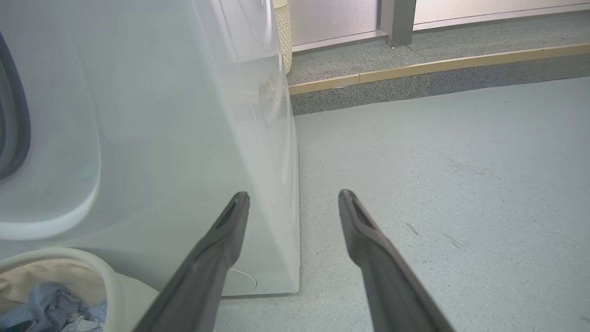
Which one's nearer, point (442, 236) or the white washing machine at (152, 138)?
the white washing machine at (152, 138)
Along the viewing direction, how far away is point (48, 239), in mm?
260 mm
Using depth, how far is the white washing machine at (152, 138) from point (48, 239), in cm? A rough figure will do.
24 cm
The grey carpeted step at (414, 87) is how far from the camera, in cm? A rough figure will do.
78 cm
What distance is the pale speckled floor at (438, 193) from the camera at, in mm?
488 mm
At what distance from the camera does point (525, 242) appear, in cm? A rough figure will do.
37 cm
